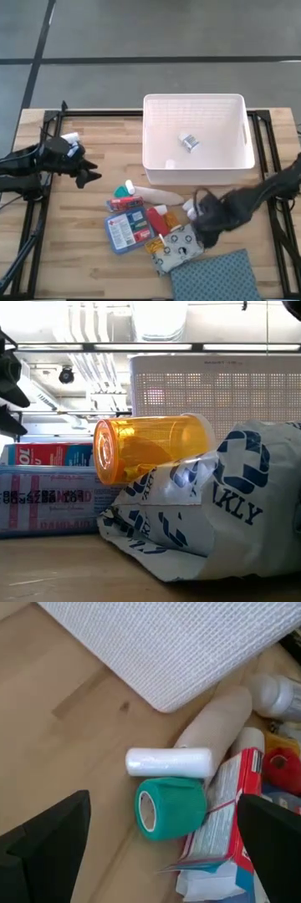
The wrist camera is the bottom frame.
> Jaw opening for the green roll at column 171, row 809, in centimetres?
6.3 centimetres
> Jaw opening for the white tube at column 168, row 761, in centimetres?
2.4 centimetres
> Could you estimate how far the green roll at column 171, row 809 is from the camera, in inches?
8.6 inches
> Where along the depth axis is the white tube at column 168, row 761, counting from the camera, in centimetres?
23.5 centimetres
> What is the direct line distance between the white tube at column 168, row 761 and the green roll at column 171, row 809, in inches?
1.7 inches
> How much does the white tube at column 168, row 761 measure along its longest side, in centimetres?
7.5 centimetres
